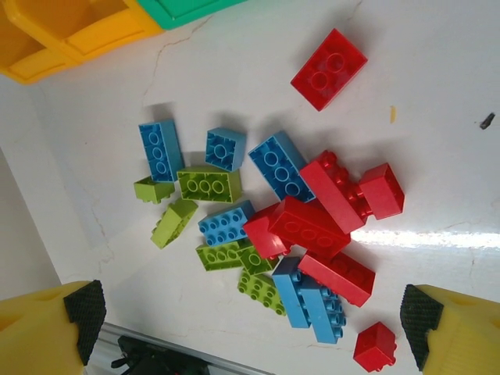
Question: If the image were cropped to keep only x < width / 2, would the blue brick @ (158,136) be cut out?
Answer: no

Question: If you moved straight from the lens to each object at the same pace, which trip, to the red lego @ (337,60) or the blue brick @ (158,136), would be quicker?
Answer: the red lego

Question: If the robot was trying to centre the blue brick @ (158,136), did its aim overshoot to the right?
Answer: yes

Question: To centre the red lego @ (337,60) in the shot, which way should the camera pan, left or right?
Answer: right

